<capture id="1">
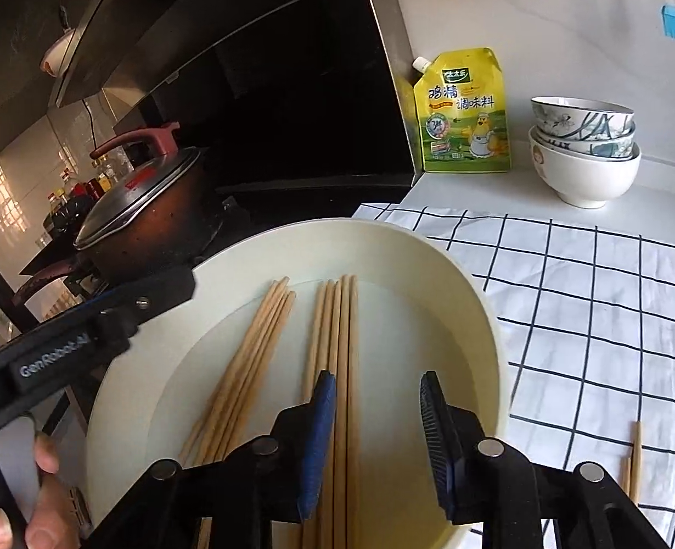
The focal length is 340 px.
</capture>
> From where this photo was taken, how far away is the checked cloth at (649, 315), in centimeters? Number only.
18.2
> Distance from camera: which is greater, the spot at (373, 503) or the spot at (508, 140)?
spot at (508, 140)
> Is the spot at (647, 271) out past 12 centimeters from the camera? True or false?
True
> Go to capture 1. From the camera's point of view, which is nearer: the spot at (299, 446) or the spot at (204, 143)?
spot at (299, 446)
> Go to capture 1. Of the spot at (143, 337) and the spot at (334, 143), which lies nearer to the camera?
spot at (143, 337)
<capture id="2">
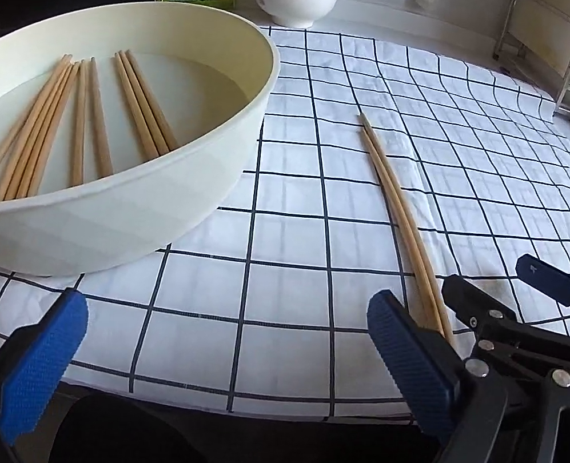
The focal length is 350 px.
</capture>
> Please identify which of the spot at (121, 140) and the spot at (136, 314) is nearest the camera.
spot at (136, 314)
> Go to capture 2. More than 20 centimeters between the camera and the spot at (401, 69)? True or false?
True
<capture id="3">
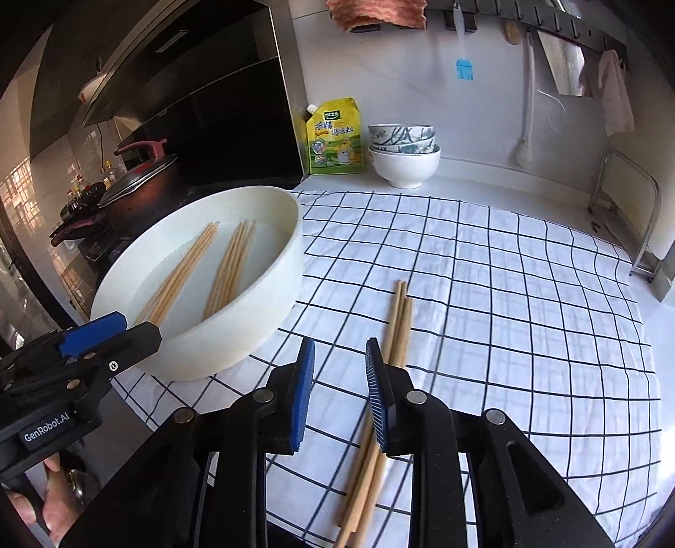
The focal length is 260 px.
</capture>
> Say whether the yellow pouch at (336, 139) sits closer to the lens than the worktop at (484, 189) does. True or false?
False
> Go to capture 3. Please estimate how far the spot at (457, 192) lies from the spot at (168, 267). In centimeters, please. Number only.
51.0
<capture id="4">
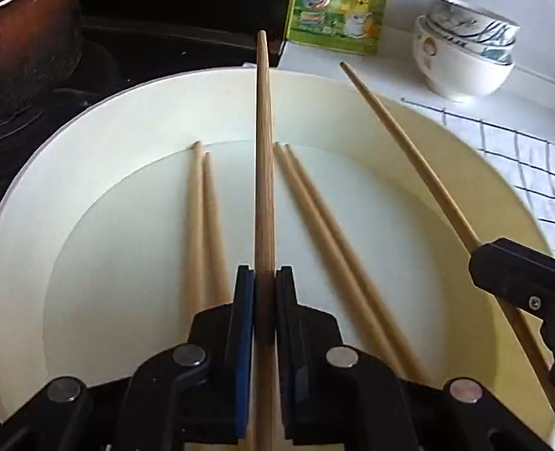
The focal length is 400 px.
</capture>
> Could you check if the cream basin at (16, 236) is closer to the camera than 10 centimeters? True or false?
False
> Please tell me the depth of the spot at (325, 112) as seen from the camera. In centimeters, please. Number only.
27.8
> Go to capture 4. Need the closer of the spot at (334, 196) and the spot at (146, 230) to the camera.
spot at (146, 230)
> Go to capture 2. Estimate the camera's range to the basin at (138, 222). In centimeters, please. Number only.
14.7
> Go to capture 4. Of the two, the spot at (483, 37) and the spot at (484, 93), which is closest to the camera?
spot at (483, 37)
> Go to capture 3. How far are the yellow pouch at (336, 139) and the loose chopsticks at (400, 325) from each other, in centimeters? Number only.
45.4
